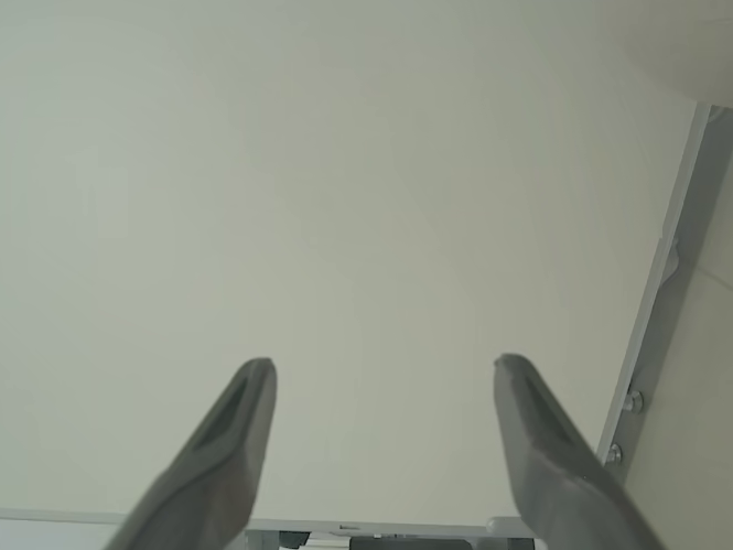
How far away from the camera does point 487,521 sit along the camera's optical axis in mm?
880

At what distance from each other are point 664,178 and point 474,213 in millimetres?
252

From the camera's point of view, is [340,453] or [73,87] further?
[340,453]

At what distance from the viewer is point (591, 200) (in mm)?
708

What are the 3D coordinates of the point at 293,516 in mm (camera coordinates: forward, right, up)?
(859, -115, -382)

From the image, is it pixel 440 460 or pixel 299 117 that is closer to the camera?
pixel 299 117

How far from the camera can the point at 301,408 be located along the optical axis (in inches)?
31.24

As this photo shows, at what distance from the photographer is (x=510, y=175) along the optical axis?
0.694 meters

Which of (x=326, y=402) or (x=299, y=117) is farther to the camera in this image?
(x=326, y=402)

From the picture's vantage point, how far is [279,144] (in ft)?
2.193

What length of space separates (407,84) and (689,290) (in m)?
0.478

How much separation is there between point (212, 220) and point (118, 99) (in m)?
0.174

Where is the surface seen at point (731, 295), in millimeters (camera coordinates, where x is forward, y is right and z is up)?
(660, 450, -26)

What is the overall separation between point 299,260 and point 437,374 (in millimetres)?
258

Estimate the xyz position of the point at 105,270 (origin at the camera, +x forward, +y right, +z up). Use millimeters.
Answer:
(709, -337, 5)

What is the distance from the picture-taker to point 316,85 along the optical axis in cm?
64.8

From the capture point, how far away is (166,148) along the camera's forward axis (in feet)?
2.171

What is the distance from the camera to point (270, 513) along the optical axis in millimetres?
853

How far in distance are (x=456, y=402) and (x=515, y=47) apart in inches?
19.17

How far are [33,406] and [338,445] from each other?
43.6 cm

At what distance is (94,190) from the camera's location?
67.2 centimetres
